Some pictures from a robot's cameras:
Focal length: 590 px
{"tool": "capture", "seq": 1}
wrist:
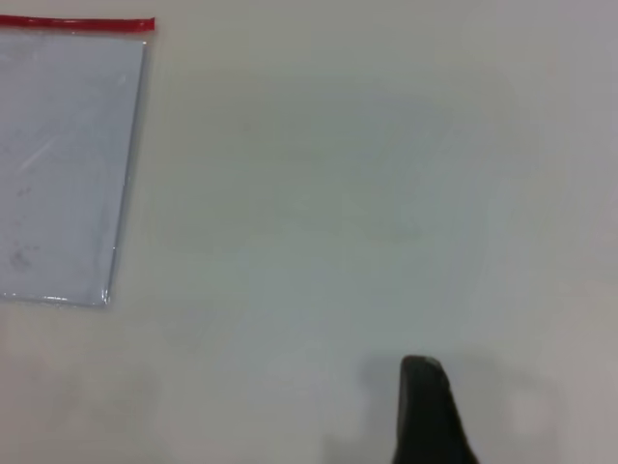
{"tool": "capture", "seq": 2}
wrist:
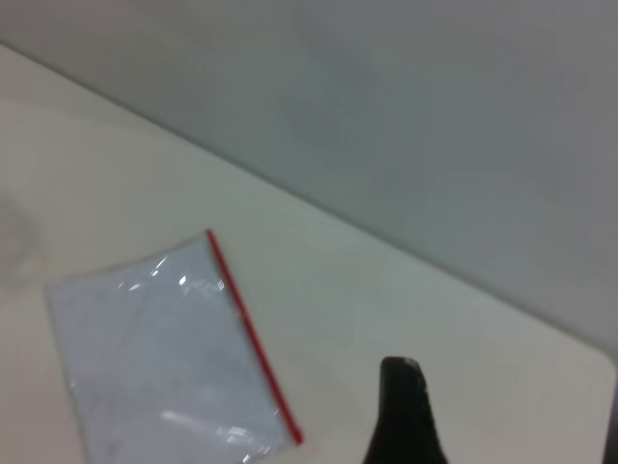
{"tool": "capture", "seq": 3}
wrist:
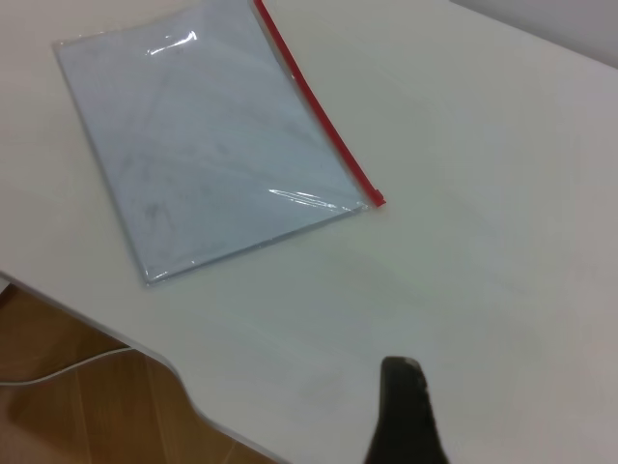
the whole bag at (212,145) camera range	58.6 cm
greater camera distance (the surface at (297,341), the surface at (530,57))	the surface at (530,57)
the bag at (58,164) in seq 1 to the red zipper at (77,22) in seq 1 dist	12.6 cm
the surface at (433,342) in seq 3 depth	50.0 cm
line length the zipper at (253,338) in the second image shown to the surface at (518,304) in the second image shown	39.4 cm
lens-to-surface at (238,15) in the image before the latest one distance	71.9 cm
